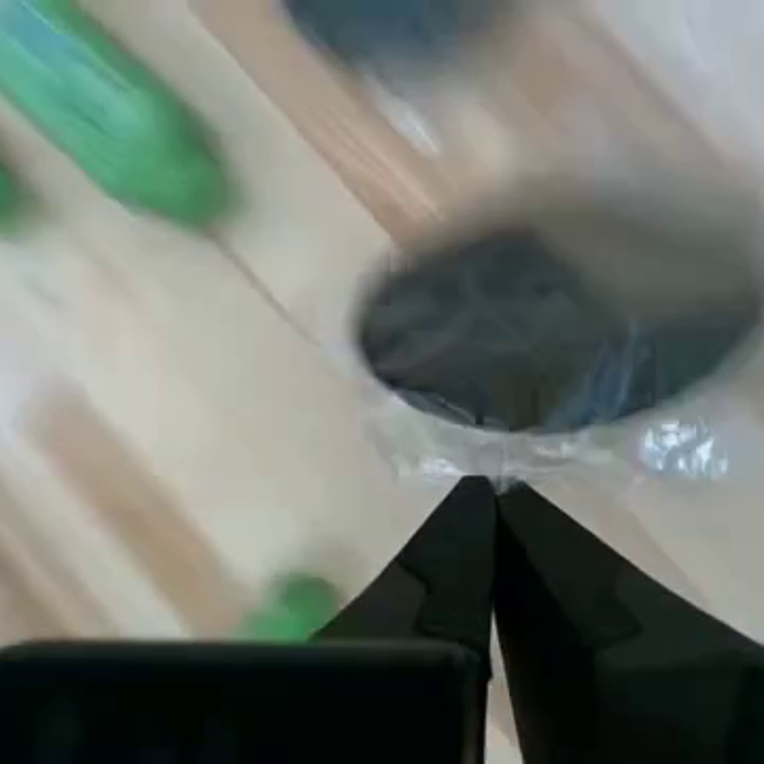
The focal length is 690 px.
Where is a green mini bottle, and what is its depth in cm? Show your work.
Pixel: (73, 81)
Endpoints: (62, 148), (142, 62)
Size in the image = √((142 − 62)² + (148 − 62)²) = 117 px
True size ≈ 3.9 cm
Depth = focal length × true size ÷ size in the image = 690 × 3.9 ÷ 117 = 23.0 cm
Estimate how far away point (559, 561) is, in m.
0.074
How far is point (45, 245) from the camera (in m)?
0.277
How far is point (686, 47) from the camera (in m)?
0.177
